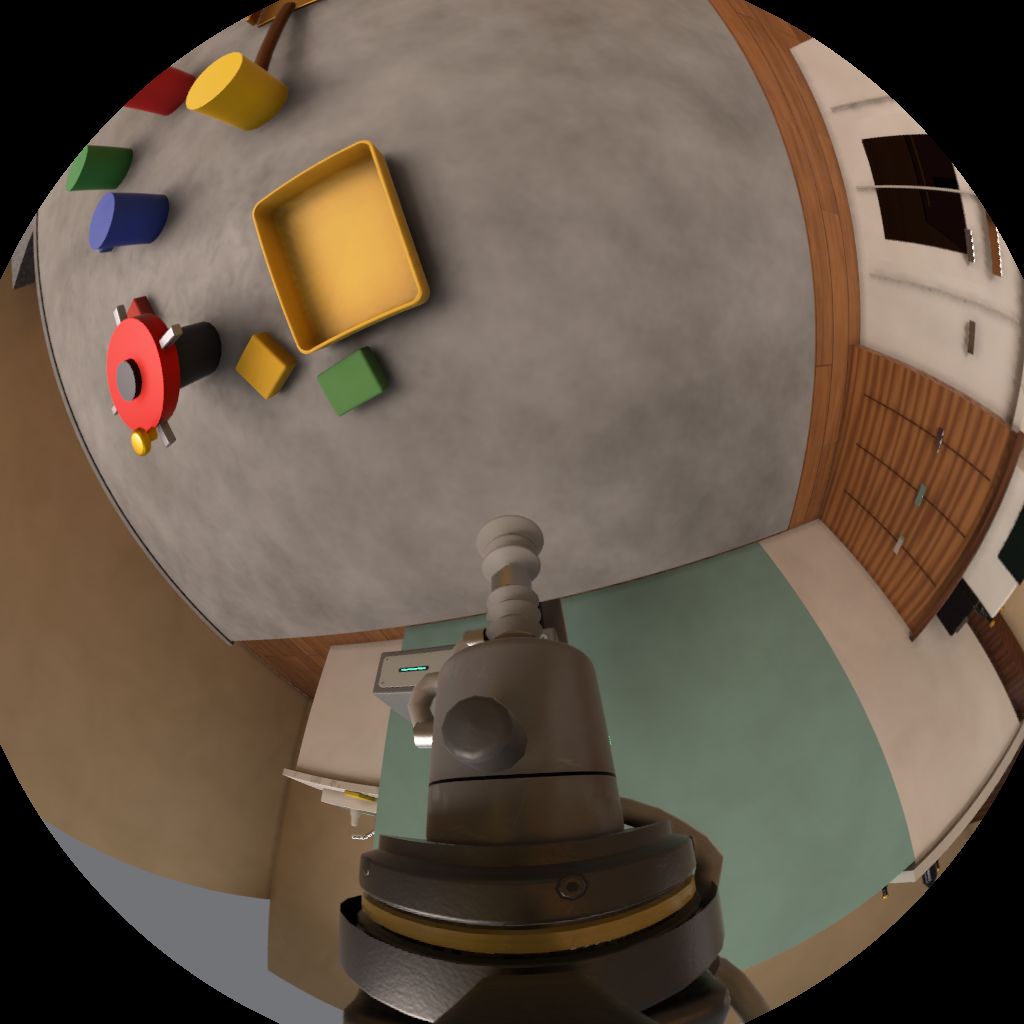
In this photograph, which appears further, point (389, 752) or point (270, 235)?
point (389, 752)

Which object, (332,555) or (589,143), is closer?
(589,143)

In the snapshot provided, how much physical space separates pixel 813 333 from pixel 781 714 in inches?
50.01

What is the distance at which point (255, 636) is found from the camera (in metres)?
0.49

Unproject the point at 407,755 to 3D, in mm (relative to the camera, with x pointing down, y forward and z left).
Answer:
(1001, 1097, 430)

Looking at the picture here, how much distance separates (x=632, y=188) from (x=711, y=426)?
0.24 m

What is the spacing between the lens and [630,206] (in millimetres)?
181

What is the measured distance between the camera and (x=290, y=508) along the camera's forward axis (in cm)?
33.3

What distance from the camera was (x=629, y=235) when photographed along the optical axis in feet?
0.64

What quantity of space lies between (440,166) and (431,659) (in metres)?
0.58

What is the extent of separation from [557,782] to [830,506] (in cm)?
212.9

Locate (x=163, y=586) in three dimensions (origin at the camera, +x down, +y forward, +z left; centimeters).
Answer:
(49.0, 134.0, 229.3)

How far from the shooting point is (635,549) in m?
0.39

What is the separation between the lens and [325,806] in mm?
1536

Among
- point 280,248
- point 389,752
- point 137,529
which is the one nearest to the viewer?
point 280,248

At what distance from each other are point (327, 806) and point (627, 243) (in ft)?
10.08

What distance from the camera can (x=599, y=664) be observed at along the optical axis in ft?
4.11

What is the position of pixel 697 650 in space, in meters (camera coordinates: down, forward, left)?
(0.560, 1.151, -0.750)

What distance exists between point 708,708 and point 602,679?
1.446ft

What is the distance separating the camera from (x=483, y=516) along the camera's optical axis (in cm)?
34.9

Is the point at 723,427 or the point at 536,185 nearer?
the point at 536,185

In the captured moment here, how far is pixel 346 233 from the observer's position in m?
0.18

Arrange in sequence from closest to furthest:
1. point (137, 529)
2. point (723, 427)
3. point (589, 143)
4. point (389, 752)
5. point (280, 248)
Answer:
point (589, 143), point (280, 248), point (723, 427), point (137, 529), point (389, 752)
